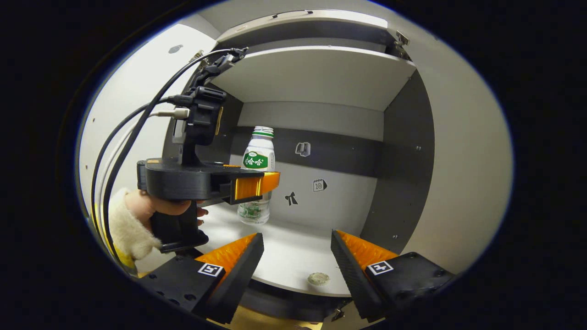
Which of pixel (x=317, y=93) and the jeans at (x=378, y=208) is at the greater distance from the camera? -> Not in view
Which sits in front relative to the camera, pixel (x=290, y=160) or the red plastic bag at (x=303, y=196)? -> Not in this picture
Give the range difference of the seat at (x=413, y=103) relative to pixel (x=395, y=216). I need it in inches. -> No seat visible
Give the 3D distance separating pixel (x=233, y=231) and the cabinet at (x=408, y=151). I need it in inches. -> Roughly 16.8 inches
